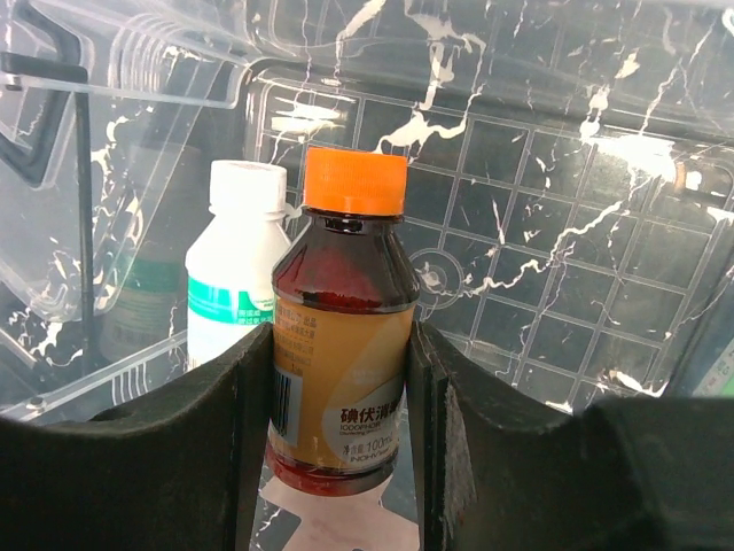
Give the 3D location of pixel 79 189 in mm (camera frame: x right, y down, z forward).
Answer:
(-157, -49, 243)

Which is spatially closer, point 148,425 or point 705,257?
point 148,425

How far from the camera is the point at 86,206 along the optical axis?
0.803ft

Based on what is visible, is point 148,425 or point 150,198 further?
point 150,198

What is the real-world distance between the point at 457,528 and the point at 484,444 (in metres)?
0.03

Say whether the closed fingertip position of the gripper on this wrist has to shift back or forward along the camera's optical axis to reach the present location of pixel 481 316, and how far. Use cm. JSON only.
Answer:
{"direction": "forward", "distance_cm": 3.6}

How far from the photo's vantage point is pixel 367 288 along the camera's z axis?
0.386 ft

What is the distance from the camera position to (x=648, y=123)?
14.9 centimetres

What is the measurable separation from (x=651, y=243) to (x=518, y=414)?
0.12 m

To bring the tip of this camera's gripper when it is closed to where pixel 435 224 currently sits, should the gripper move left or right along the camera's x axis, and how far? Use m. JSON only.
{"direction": "right", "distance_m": 0.035}

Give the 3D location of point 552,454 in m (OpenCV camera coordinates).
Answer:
(0.019, 0.018, 0.045)

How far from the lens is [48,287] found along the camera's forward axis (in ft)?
0.90

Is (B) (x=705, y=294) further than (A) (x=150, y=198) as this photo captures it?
No

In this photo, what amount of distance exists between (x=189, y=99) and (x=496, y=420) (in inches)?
7.94

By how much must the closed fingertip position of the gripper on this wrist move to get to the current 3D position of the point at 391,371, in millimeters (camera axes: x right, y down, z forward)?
(15, 9, -22)

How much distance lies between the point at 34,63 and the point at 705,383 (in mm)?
336

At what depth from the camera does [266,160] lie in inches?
7.88

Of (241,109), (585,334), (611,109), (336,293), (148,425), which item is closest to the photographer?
(148,425)

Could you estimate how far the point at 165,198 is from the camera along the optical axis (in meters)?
0.23

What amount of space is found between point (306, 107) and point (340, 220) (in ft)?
0.29

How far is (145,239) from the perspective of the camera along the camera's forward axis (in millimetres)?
237

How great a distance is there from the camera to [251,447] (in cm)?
10.7

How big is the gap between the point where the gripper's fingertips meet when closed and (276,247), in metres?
0.05

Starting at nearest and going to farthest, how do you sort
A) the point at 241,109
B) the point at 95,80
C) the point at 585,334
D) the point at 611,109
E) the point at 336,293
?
the point at 336,293 < the point at 611,109 < the point at 585,334 < the point at 241,109 < the point at 95,80

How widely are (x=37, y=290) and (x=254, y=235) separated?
0.635 ft

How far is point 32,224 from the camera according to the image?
0.861ft

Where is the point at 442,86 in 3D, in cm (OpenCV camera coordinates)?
(2.8, -7.2, 16.8)
